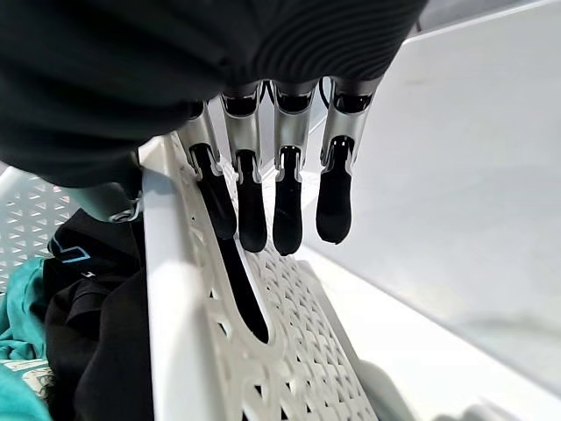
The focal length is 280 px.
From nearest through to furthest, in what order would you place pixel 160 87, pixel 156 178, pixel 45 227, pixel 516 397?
pixel 160 87, pixel 156 178, pixel 516 397, pixel 45 227

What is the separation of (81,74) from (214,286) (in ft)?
0.18

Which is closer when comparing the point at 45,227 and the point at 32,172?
the point at 32,172

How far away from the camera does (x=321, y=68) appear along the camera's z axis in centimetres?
7.2

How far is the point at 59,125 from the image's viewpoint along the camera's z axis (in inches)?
2.03

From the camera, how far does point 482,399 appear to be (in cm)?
14.3

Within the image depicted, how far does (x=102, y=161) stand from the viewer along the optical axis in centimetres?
6.7

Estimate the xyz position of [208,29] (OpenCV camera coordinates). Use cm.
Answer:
(-1.1, -3.4, 4.9)

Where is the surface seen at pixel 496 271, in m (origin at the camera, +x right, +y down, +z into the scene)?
(0.135, 0.029, 0.164)

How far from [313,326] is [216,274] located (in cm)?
9.4

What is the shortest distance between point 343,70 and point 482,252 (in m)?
0.16

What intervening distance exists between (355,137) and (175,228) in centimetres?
8.6

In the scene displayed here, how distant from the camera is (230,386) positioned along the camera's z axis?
2.50 inches

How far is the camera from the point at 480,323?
6.10 inches

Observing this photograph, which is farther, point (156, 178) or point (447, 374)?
point (447, 374)

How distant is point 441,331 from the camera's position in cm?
16.6

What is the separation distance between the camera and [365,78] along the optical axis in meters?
0.08

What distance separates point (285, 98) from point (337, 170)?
0.123 feet

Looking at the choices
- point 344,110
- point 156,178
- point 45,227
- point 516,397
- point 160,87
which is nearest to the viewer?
point 160,87

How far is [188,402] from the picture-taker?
55 mm

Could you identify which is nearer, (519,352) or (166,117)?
(166,117)

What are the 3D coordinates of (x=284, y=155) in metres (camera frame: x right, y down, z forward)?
(0.008, -0.033, 0.135)
